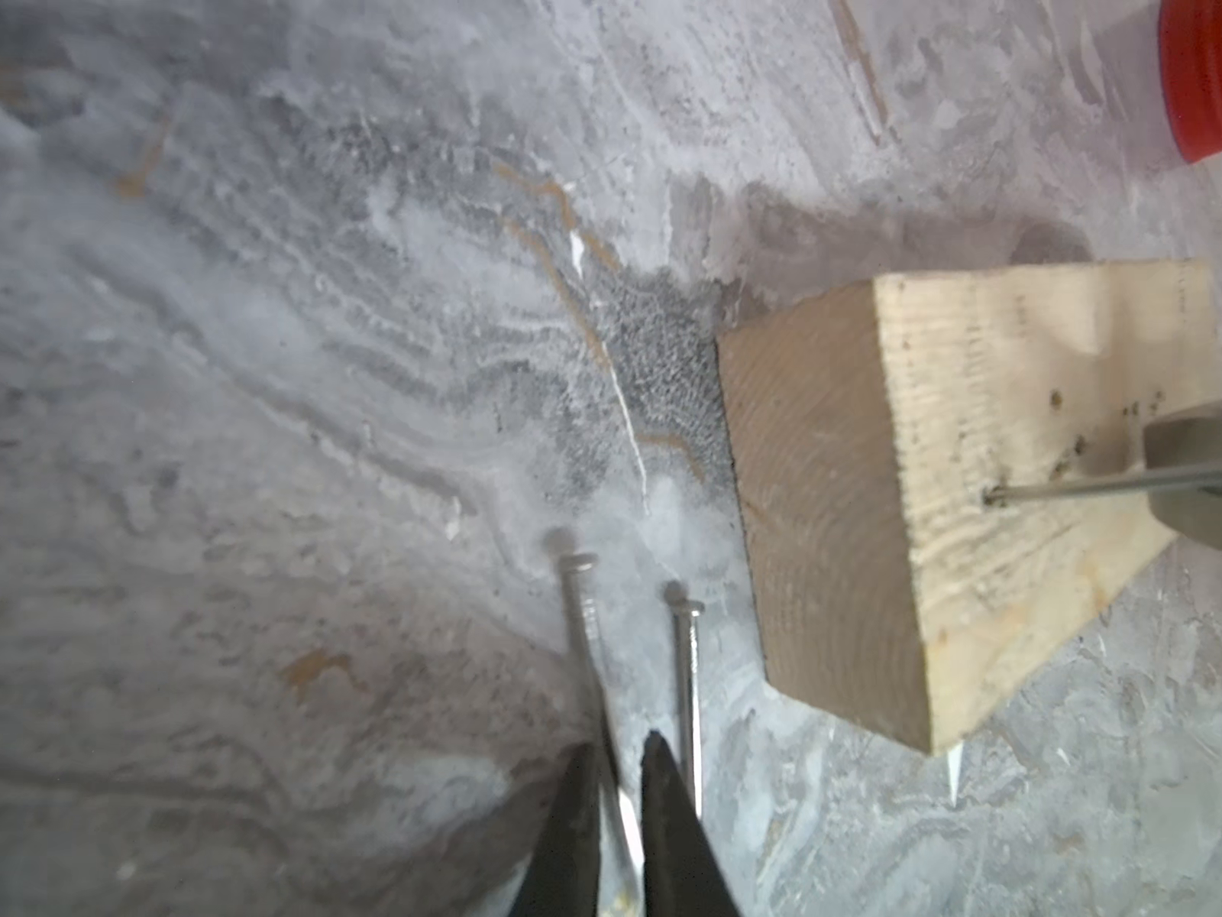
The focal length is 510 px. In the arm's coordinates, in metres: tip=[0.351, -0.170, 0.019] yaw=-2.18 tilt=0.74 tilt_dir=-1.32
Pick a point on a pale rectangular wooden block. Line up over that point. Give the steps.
Pale rectangular wooden block: at (837, 516)
Spot straight below the gripper: (607, 747)
Error right in the picture ≈ 0.032 m
Error up in the picture ≈ 0.042 m
Picture right, in the arm's axes = (cos(yaw), sin(yaw)) = (cos(-2.18), sin(-2.18)) = (-0.572, -0.820)
Picture up, in the arm's axes = (-sin(yaw), cos(yaw)) = (0.820, -0.572)
Move = error right × picture right + error up × picture up = 0.032 × (-0.572, -0.820) + 0.042 × (0.820, -0.572) = (0.016, -0.050) m
Target = tip + move = (0.351, -0.170) + (0.016, -0.050) = (0.367, -0.220) m
Distance to move = √(0.016² + (-0.050)²) = 0.052 m
Lined up to begin with (within 0.02 m)? 0.052 ≥ 0.02, so no
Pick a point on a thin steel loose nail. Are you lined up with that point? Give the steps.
Thin steel loose nail: at (586, 614)
Spot straight below the gripper: (607, 747)
Error right in the picture ≈ -0.005 m
Error up in the picture ≈ 0.025 m
Picture right, in the arm's axes = (cos(yaw), sin(yaw)) = (cos(-2.18), sin(-2.18)) = (-0.572, -0.820)
Picture up, in the arm's axes = (-sin(yaw), cos(yaw)) = (0.820, -0.572)
Move = error right × picture right + error up × picture up = -0.005 × (-0.572, -0.820) + 0.025 × (0.820, -0.572) = (0.023, -0.010) m
Target = tip + move = (0.351, -0.170) + (0.023, -0.010) = (0.374, -0.180) m
Distance to move = √(0.023² + (-0.010)²) = 0.025 m
Lined up (within 0.02 m)? 0.025 ≥ 0.02, so no
